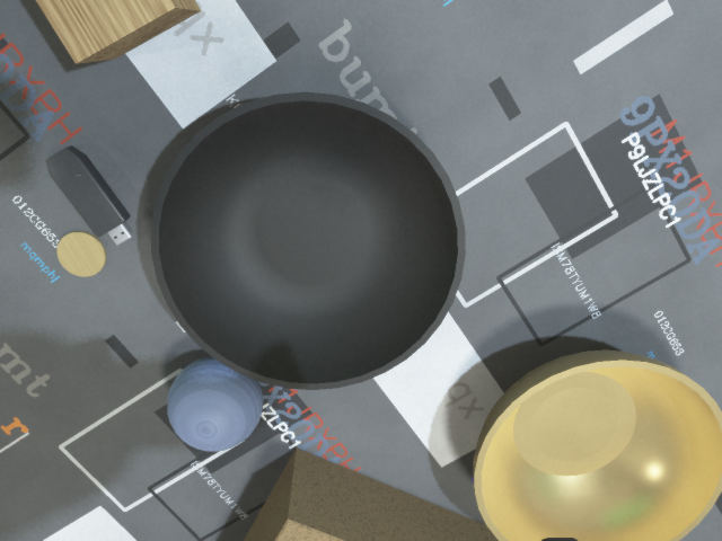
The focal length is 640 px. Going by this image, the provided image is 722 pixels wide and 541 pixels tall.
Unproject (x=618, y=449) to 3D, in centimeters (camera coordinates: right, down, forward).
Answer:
(12.7, 8.8, 31.4)

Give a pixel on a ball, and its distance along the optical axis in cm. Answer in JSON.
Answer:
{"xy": [213, 406], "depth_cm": 26.0}

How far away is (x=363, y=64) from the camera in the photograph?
251 mm

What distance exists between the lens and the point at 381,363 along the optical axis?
0.864 ft

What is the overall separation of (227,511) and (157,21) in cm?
23.7

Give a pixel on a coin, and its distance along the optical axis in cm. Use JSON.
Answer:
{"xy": [81, 254], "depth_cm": 27.5}

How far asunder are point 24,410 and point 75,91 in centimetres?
15.5

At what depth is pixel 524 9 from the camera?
24.5cm

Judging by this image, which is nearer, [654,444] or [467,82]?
[467,82]

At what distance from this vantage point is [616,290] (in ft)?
0.94

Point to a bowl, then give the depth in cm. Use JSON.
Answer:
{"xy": [308, 240], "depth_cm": 27.2}

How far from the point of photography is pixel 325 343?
0.28 m

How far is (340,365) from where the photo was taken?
0.27 m

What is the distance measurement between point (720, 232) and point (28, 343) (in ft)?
1.03

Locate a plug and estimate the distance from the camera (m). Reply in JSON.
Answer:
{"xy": [89, 194], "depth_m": 0.259}

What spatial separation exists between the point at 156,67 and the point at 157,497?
0.691 ft

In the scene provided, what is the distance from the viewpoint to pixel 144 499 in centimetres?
32.4

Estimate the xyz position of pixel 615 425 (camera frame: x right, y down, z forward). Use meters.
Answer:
(0.124, 0.075, 0.309)

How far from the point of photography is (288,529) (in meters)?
0.27

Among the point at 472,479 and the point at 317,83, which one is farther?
the point at 472,479

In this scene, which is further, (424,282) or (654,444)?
(654,444)
